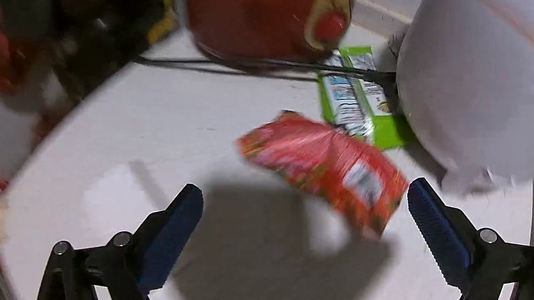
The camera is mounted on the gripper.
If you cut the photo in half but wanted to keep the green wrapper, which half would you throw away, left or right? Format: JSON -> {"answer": "left"}
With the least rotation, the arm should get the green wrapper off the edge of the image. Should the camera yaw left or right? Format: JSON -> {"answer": "left"}
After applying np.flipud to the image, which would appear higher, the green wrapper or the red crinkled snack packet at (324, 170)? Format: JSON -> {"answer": "the red crinkled snack packet"}
